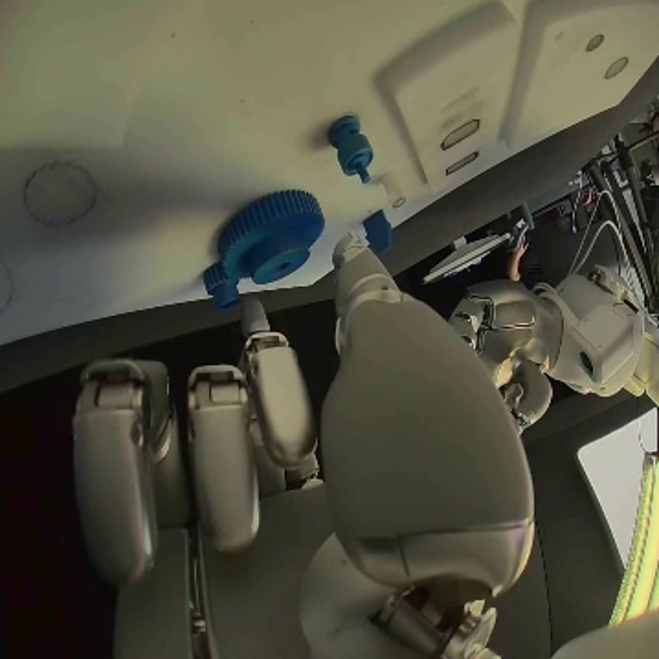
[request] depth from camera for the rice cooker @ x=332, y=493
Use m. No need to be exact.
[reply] No rice cooker in this image
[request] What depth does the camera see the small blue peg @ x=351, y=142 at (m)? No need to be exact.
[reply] 0.08 m
